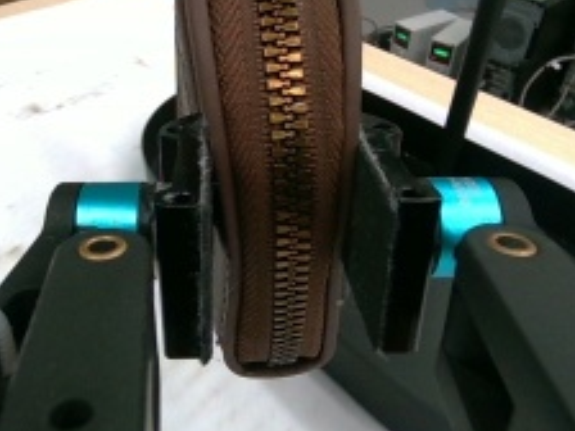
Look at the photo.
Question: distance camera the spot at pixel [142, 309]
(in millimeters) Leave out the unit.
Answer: 61

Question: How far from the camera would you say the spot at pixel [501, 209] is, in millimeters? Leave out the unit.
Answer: 89

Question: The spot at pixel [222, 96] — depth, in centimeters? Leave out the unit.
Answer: 9.5

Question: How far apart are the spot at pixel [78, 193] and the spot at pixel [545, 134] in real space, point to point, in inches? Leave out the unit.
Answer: 15.6

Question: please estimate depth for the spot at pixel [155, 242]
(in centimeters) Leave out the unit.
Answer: 8.3

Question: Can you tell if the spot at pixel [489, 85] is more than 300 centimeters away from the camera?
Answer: No.

